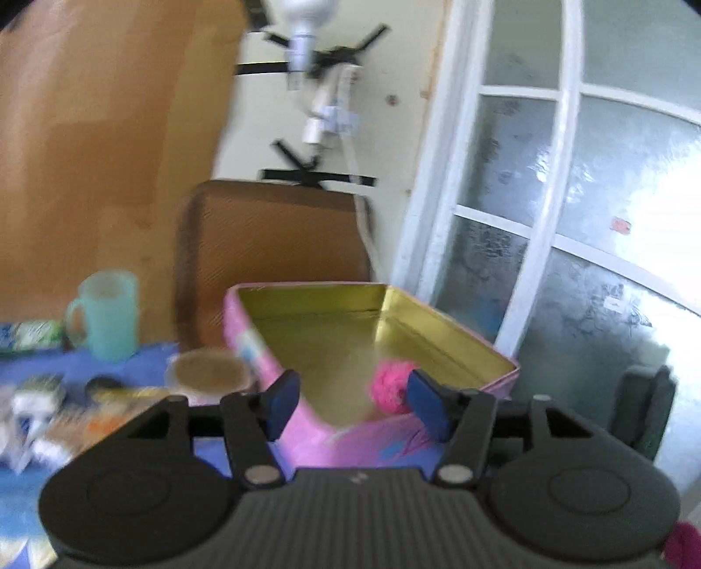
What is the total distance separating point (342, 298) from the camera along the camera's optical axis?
1.880ft

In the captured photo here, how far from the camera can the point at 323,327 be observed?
53.6 centimetres

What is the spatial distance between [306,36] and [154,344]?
1.582ft

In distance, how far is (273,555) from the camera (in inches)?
1.46

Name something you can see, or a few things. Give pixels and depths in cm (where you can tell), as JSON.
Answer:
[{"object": "round paper cup", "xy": [208, 374], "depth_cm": 28.5}, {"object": "open pink tin box", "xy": [346, 433], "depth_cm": 22.9}, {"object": "white glazed door", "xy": [548, 219], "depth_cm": 45.0}, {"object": "blue tablecloth", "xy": [127, 363], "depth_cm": 33.8}, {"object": "teal mug", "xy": [107, 320], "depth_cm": 31.6}, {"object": "fluffy pink soft ball", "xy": [388, 388]}]

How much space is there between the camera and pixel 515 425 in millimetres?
86

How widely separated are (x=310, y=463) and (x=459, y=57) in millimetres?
775

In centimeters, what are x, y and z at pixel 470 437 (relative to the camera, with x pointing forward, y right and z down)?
(7.2, 2.8, 3.4)

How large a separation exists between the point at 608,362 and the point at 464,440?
0.494m

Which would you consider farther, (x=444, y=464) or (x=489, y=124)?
(x=489, y=124)

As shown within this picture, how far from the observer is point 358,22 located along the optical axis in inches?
17.31

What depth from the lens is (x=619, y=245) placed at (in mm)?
372

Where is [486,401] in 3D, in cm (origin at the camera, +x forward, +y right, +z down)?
(9.1, 3.9, 3.1)

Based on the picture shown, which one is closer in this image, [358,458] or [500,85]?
[358,458]

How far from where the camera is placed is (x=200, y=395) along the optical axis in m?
0.255

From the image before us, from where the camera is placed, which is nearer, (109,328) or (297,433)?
(297,433)

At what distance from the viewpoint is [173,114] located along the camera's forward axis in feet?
1.135

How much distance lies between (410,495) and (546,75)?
0.688 m
